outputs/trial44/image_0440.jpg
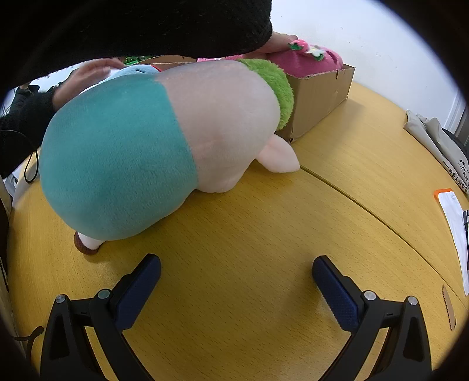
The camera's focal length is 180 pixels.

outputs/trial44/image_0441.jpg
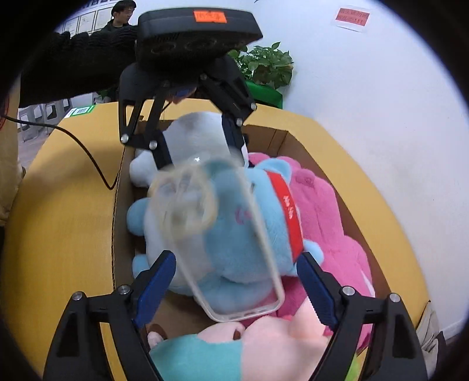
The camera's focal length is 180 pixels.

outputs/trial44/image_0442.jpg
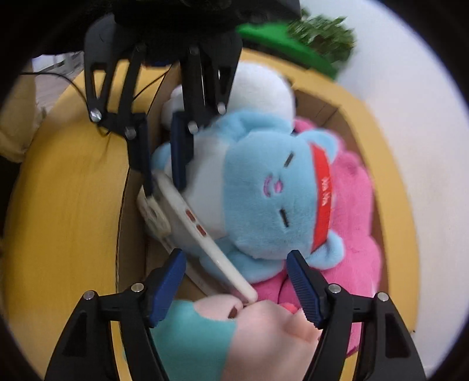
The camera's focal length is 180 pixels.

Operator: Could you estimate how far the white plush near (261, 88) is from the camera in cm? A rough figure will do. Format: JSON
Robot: {"value_cm": 20}
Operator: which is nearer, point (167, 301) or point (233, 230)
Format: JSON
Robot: {"value": "point (167, 301)"}
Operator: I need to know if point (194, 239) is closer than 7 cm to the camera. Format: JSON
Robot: {"value": false}
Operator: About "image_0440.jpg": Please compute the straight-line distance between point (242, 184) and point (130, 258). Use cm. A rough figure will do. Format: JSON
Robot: {"value_cm": 11}
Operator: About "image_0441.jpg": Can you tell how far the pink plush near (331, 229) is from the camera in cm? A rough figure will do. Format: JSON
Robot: {"value_cm": 22}
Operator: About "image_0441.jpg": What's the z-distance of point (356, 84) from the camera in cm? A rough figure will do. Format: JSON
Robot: {"value_cm": 57}
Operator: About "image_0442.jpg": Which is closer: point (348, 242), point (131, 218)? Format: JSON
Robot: {"value": "point (131, 218)"}
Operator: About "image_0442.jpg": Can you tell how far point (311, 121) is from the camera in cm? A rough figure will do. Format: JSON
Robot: {"value_cm": 38}
